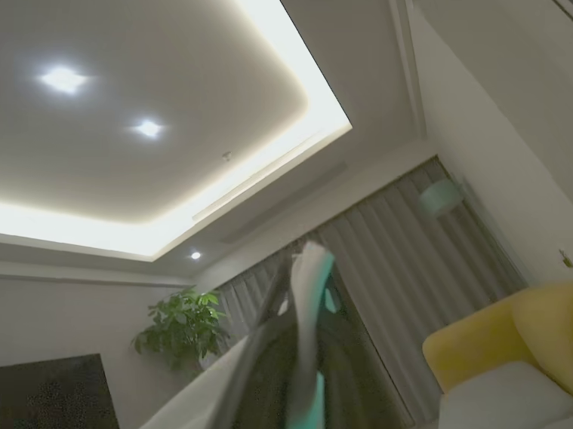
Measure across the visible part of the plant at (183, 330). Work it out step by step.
Real span ≈ 62.9 cm
Edges: (169, 362), (201, 293)
Span in the image = sqrt((201 - 169)^2 + (362 - 293)^2) = 76 px
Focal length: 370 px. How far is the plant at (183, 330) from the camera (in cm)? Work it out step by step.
Depth = focal length * real span / span in the image = 370 * 62.9 / 76 = 306.2 cm
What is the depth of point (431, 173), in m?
3.42
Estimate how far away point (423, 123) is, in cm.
322.3
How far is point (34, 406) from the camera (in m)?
2.06
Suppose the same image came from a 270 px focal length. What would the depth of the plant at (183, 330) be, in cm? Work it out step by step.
Depth = focal length * real span / span in the image = 270 * 62.9 / 76 = 223.5 cm
